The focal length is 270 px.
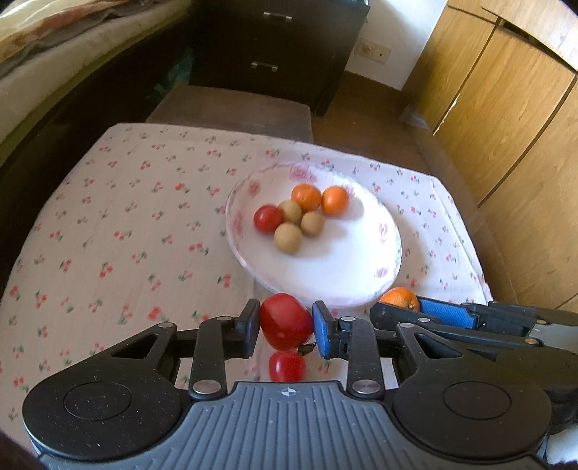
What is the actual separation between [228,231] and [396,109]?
1330mm

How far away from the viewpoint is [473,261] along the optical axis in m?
0.34

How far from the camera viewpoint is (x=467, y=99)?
0.72m

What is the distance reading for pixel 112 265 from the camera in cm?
21.1

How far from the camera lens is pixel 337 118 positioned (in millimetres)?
978

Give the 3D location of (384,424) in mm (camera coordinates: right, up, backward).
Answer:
(21, -39, -47)

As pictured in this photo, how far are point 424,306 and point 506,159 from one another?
747mm

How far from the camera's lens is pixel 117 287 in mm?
202

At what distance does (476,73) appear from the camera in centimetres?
65.0

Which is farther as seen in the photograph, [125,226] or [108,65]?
[108,65]

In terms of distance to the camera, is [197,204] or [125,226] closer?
[125,226]

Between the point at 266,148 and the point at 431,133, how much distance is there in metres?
0.92

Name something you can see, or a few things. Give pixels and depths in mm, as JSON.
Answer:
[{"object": "red tomato", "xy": [285, 321], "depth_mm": 140}]

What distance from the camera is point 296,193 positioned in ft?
0.93

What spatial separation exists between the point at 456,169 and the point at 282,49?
28.58 inches

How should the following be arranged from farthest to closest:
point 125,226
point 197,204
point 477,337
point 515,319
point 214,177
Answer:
point 214,177 → point 197,204 → point 125,226 → point 515,319 → point 477,337

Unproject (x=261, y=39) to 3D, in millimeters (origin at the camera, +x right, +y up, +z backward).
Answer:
(-85, 661, -684)

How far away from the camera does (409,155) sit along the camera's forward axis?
0.99 meters
